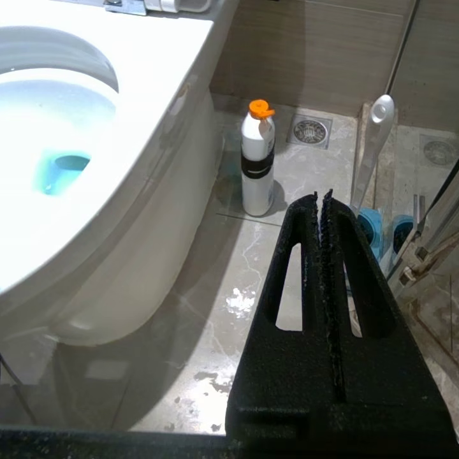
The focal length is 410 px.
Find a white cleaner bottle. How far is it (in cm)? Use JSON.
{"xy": [257, 126], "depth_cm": 67.6}
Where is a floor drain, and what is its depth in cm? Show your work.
Location: (310, 128)
Endpoints: (291, 127), (328, 134)
Size in the image = √((328 - 291)² + (134 - 127)²) = 38 px
Physical size ≈ 9.5 cm
Distance = focal length × physical size / size in the image = 410 × 9.5 / 38 = 102.5 cm
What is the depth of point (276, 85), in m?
1.010
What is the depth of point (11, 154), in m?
0.592
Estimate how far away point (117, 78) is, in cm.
48.1
